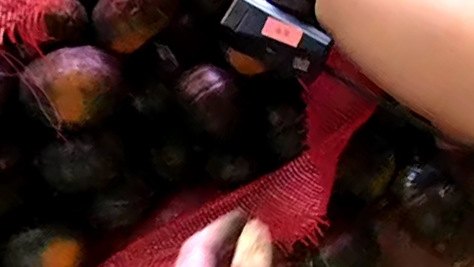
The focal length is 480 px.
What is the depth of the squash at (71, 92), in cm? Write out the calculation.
Opposite edges: (19, 87), (122, 87)
Physical span ≈ 10.7 cm
Span in the image = 122 - 19 = 103 px
Distance = focal length × physical span / span in the image = 480 × 10.7 / 103 = 49.9 cm
